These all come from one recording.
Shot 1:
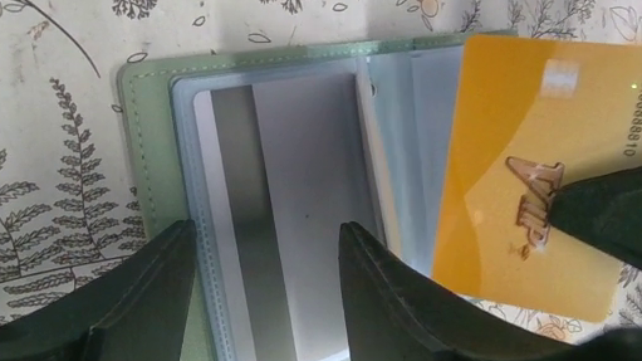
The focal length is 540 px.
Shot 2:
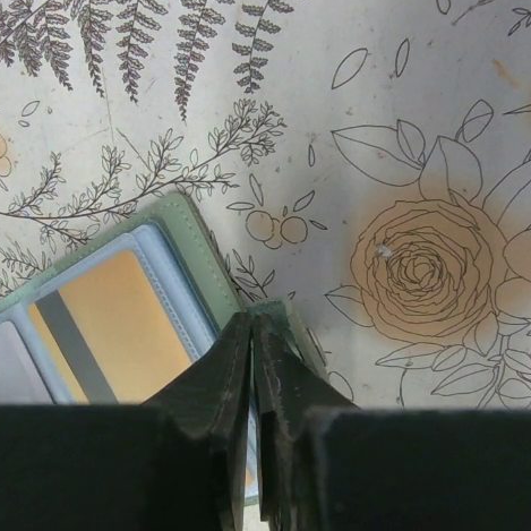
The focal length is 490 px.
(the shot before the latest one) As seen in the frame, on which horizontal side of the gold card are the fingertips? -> Left
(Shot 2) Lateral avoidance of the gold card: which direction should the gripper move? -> Right
